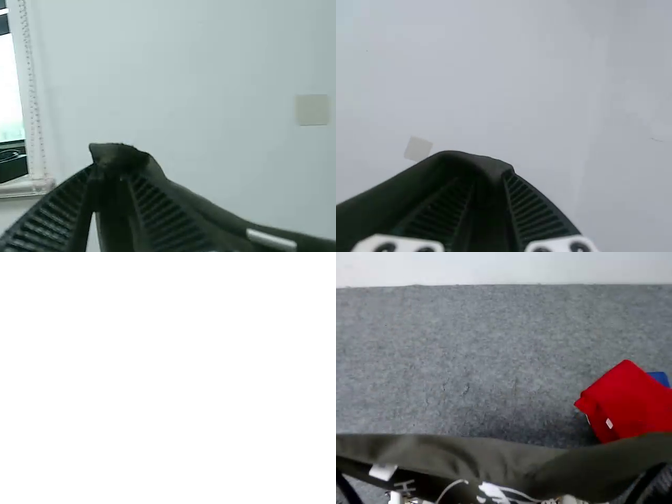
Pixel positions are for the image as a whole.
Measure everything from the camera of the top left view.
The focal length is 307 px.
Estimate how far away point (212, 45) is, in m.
0.638
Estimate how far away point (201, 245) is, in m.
0.084
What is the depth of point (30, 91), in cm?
71.5
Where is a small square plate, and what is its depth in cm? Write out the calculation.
Position in the image: (311, 110)
Edge pixels: (312, 94), (312, 125)
Size in pixels = 125 - 94 = 31 px
Physical size: about 6.1 cm
Distance from the camera = focal length * physical size / size in pixels = 307 * 6.1 / 31 = 60.4 cm
